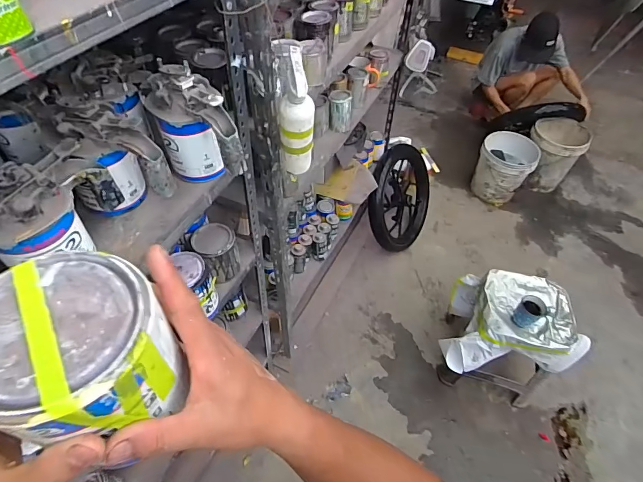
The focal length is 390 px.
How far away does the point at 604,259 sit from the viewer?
6.850 ft

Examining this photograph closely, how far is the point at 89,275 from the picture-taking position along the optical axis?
0.774 ft

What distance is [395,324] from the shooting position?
5.902 ft

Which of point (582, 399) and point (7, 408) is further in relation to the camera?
point (582, 399)

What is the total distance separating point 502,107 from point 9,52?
8.923 ft

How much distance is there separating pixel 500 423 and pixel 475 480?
0.24 meters

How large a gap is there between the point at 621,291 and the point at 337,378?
1553 mm

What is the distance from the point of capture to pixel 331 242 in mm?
1549

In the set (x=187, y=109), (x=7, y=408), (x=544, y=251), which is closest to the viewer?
(x=7, y=408)

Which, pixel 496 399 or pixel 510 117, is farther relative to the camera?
pixel 510 117

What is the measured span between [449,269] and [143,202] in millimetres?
1602

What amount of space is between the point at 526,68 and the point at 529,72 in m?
0.05

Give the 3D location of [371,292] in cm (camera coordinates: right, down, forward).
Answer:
(24.6, 25.4, 189.3)

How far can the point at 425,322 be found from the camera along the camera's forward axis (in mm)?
1810

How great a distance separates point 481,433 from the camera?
59.22 inches

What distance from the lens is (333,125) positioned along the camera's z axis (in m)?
1.17

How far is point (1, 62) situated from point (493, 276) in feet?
4.81

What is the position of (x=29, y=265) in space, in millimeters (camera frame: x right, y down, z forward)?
(-179, 15, 236)

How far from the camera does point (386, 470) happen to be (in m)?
0.39

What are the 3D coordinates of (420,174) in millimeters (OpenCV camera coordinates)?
(531, -355, 2062)

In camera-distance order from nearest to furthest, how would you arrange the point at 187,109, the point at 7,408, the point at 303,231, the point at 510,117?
the point at 7,408, the point at 187,109, the point at 303,231, the point at 510,117

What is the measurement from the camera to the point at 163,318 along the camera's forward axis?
0.26 meters

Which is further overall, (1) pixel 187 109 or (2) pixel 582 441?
(2) pixel 582 441
